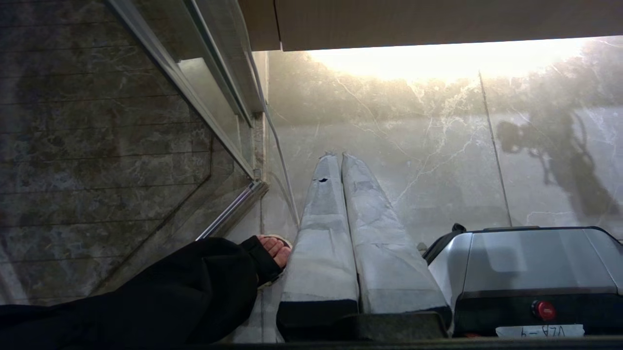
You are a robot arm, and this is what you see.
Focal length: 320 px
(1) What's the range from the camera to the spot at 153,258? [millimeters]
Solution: ~614mm
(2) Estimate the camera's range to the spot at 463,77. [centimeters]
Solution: ~76.4cm
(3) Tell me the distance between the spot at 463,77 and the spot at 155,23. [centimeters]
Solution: ~72.4cm
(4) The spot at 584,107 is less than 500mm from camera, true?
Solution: nope
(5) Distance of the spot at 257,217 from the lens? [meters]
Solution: ~0.673m
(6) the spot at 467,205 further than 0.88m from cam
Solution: nope
